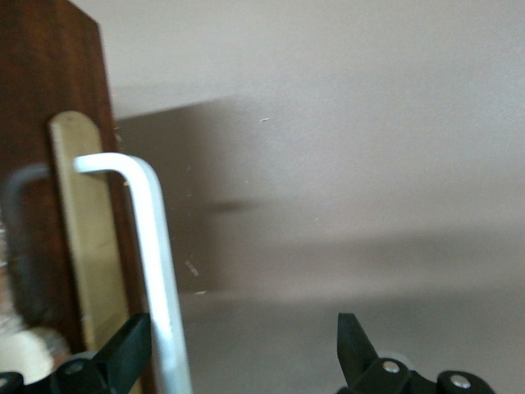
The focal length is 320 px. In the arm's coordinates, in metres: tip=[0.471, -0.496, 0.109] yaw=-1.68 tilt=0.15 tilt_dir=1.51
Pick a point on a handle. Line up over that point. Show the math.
Handle: pixel (170, 357)
Where the gripper would land: (273, 257)
Gap right in the image ≈ -0.029 m
Gap up in the image ≈ -0.006 m
Image right, in the arm's axes = (cos(yaw), sin(yaw)) = (cos(-1.68), sin(-1.68)) = (-0.109, -0.994)
Image up, in the arm's axes = (-sin(yaw), cos(yaw)) = (0.994, -0.109)
Move = gap right × image right + gap up × image up = -0.029 × (-0.109, -0.994) + (-0.006) × (0.994, -0.109) = (-0.003, 0.029) m
New position = tip + move = (0.471, -0.496) + (-0.003, 0.029) = (0.468, -0.467) m
Length of the move = √((-0.003)² + 0.029²) = 0.029 m
Lined up already (within 0.02 m)? 0.029 ≥ 0.02, so no
